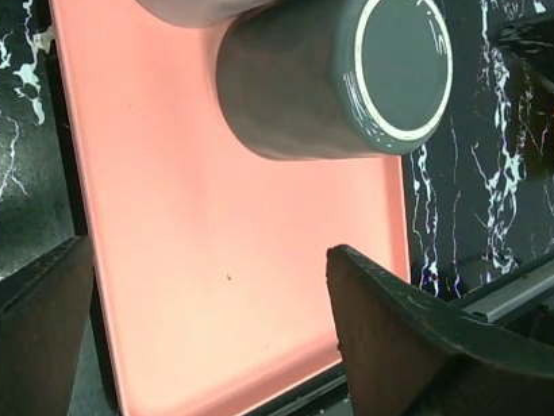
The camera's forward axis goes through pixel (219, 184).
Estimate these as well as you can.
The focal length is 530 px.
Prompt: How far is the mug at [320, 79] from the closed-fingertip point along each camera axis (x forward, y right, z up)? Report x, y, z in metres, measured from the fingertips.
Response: (0.082, 0.046, 0.066)

